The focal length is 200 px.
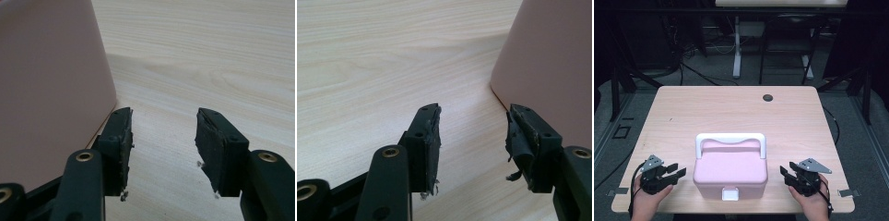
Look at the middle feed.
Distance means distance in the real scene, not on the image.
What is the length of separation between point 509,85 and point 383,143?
111 millimetres

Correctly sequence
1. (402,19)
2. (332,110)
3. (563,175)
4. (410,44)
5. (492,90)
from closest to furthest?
(563,175) → (332,110) → (492,90) → (410,44) → (402,19)

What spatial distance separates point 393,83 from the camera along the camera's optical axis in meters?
0.188

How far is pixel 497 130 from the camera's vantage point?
174mm

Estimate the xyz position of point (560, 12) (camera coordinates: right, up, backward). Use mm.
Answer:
(64, 55, -106)

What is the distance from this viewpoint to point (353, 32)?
8.64 inches

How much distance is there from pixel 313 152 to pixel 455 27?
20.0 cm

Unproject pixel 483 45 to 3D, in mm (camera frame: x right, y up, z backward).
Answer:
(48, 79, -239)

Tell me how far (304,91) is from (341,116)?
40 mm

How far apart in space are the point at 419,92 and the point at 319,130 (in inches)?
3.27

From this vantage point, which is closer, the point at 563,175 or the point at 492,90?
the point at 563,175

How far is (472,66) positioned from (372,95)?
105 millimetres

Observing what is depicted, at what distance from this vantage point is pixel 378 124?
0.162m

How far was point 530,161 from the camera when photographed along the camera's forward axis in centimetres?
7.6

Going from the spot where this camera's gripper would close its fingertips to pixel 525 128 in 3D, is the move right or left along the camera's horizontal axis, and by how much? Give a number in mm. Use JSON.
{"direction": "right", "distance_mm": 18}

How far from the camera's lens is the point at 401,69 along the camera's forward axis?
0.651ft

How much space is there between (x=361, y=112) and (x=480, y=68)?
0.413ft

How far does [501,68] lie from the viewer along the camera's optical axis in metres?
0.170

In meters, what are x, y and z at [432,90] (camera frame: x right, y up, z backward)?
(-0.011, 0.019, -0.189)

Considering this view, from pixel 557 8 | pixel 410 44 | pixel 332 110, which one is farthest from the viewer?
pixel 410 44

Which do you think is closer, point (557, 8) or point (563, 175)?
point (563, 175)

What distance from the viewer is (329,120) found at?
0.522 feet

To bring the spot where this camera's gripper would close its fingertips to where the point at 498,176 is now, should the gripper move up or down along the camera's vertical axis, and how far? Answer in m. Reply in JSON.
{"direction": "down", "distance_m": 0.043}

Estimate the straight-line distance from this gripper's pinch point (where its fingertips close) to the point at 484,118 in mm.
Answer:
69

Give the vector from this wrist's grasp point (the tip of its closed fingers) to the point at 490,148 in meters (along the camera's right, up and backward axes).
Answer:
(0.021, -0.024, -0.050)

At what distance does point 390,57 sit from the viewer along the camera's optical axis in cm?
20.5
